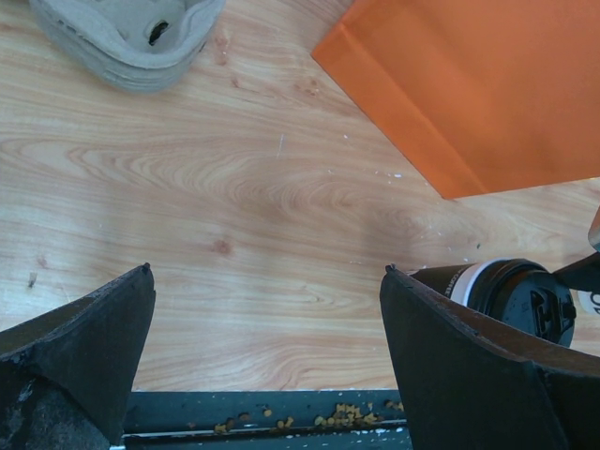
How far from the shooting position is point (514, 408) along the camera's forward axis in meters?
0.071

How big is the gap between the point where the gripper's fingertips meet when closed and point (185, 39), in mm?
169

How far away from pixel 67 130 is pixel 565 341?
0.395 metres

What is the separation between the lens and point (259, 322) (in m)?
0.341

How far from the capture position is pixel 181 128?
0.321 m

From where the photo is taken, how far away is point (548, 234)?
20.70 inches

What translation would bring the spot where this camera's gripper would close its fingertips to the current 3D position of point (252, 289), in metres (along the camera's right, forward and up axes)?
(-0.028, 0.191, -0.035)

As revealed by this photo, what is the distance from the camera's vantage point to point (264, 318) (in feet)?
1.124

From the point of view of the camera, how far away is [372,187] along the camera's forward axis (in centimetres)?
40.5

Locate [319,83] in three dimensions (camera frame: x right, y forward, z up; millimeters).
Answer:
(17, 385, 133)

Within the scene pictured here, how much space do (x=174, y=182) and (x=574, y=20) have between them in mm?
280

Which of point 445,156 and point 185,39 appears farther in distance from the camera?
point 445,156

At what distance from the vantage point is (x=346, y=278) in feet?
1.257

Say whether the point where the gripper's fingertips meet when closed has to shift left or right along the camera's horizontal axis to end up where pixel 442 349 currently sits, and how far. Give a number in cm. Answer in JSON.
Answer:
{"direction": "right", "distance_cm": 4.6}

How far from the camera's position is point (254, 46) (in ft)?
1.169

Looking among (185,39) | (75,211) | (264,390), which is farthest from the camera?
(264,390)

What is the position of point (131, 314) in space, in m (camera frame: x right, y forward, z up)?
(-0.051, 0.119, -0.027)

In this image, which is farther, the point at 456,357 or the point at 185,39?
the point at 185,39

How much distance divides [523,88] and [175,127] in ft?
0.845

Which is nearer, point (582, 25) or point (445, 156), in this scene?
point (582, 25)

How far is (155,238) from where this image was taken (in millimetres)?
305

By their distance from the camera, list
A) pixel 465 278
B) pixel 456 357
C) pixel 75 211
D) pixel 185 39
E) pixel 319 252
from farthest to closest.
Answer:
pixel 319 252, pixel 465 278, pixel 75 211, pixel 185 39, pixel 456 357

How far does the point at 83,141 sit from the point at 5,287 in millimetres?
115

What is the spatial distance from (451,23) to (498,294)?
0.190 metres

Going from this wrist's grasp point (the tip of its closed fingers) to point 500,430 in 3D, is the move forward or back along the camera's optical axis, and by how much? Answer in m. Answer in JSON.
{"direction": "back", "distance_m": 0.073}

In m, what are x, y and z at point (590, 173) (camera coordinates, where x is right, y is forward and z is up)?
(0.218, 0.320, 0.038)
